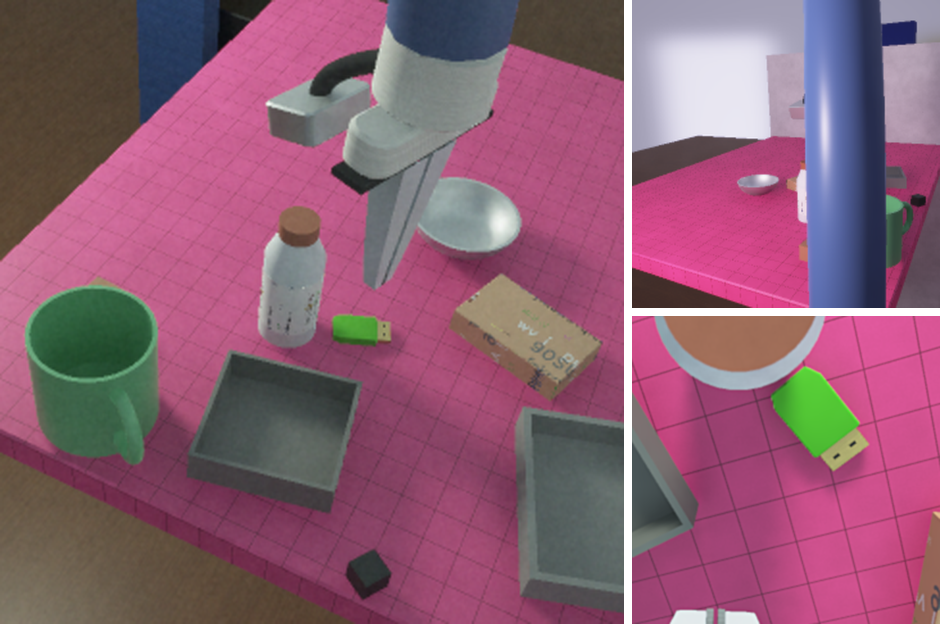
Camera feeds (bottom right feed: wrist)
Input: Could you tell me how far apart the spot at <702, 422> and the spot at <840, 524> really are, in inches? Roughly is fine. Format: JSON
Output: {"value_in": 3}
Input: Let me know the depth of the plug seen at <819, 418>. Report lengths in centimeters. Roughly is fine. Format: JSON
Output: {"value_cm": 19}
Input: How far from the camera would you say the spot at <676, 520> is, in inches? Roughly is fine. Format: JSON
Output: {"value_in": 7}
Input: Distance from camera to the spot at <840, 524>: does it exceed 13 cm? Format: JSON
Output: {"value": true}
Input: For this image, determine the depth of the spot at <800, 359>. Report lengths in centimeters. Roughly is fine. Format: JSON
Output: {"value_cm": 11}
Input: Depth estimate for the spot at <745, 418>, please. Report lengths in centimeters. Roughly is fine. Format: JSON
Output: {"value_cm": 20}
